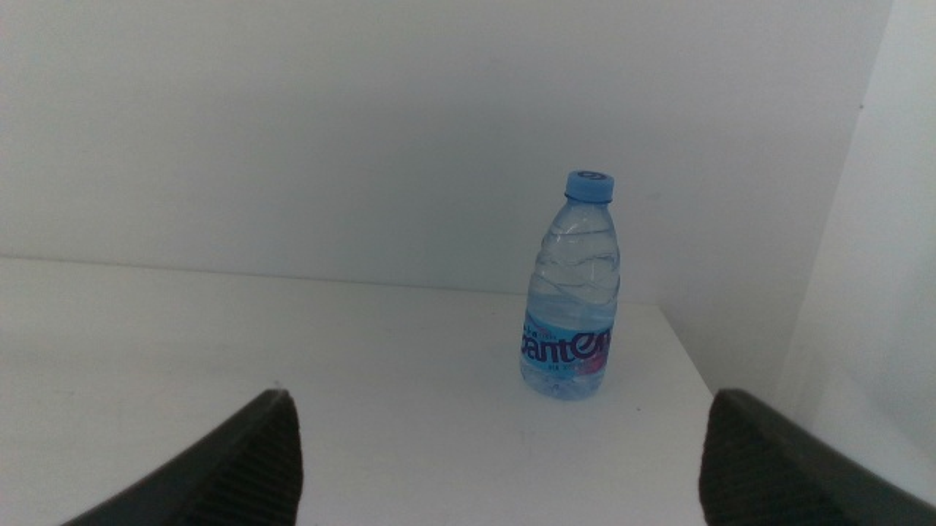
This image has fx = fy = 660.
From the wrist camera, does the bottle seen at 576,275 show up left or right of the gripper? right
How far does the bottle seen at 576,275 lie from the point of view of this shot? Roughly is fine. 17in
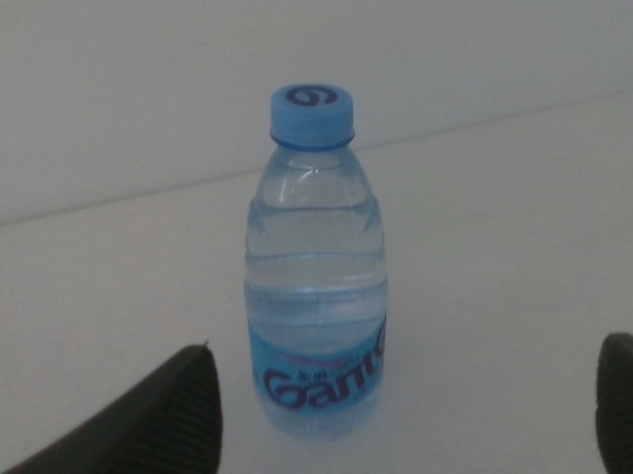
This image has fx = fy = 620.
From the wrist camera, does the bottle seen at 317,280 show up left or right of the gripper? left
How far does the bottle seen at 317,280 lie from the point of view of this shot? Roughly is fine. 10in
